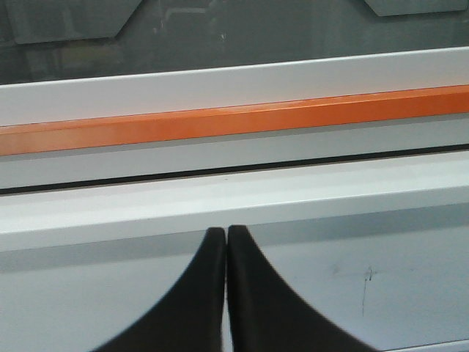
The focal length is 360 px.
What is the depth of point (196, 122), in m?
0.326
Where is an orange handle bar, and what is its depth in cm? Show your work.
Pixel: (234, 121)
Edge pixels: (233, 106), (235, 134)
Size in the image = √((235 - 233)² + (134 - 106)²) = 28 px
True size ≈ 2.8 cm
Distance = focal length · true size / size in the image = 360 · 2.8 / 28 = 36.0 cm
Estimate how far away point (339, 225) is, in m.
0.340
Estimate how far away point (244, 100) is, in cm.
34.4
